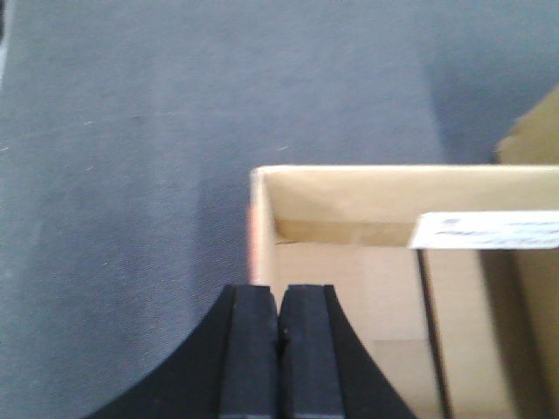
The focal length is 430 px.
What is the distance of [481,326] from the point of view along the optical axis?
31.3 cm

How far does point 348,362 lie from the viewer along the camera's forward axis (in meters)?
0.078

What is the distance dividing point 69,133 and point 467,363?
0.367 m

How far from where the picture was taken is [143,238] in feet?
1.137

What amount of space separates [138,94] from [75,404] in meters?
0.258

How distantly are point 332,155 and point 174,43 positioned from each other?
0.194 metres

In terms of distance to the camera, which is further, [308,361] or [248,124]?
[248,124]

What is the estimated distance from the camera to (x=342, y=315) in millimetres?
93

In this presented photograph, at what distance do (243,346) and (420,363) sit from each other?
0.863 feet

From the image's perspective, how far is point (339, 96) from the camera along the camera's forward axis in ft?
1.333

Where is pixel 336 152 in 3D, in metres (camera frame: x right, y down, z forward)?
(0.059, -0.034, 0.381)

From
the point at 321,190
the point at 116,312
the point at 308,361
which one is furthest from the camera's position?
the point at 116,312

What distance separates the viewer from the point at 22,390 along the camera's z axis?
302mm

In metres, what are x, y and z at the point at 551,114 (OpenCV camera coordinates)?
(0.196, -0.053, 0.302)

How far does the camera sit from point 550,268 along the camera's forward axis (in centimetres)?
28.4

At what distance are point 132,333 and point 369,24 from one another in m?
0.364

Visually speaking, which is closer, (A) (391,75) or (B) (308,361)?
(B) (308,361)

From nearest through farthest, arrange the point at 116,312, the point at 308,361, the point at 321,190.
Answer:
1. the point at 308,361
2. the point at 321,190
3. the point at 116,312

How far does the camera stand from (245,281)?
33.4 centimetres

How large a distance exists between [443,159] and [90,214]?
11.94 inches

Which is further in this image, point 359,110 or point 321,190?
point 359,110

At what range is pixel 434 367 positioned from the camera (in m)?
0.302

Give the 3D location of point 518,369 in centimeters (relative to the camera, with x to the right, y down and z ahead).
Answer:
(17.4, 12.6, 30.3)
